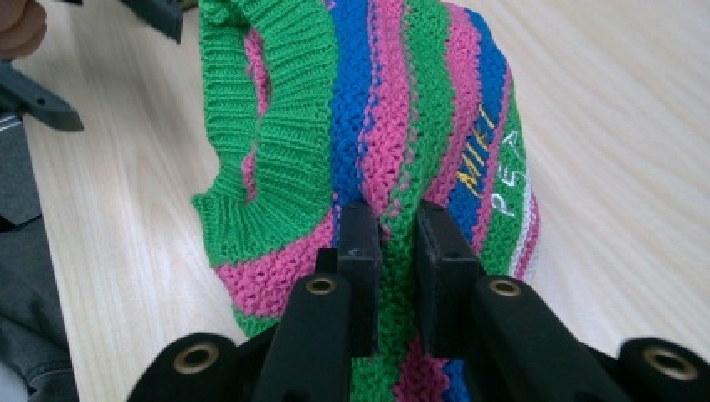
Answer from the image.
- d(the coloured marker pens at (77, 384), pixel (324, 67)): Coloured marker pens not found
- pixel (501, 191) compared to pixel (617, 123), nearer: Pixel (501, 191)
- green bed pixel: Green bed not visible
- farther from camera (pixel (108, 237) vs the striped knit garment at (394, 126)): Pixel (108, 237)
